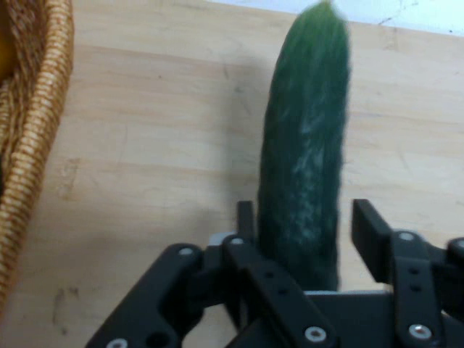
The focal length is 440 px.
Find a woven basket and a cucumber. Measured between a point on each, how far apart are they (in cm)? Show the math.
Woven basket: pixel (43, 130), depth ≈ 16.8 cm
Cucumber: pixel (304, 130), depth ≈ 16.8 cm
Offset in the image plane ≈ 9.9 cm
Depth offset = 16.8 - 16.8 = 0.0 cm
Straight-line distance = √(offset in the image plane² + depth offset²) = √(9.9² + 0.0²) = 9.9 cm
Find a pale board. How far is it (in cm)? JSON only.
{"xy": [160, 145], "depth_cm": 24.7}
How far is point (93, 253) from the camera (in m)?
0.221
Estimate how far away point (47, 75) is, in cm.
17.2
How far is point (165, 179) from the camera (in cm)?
24.0
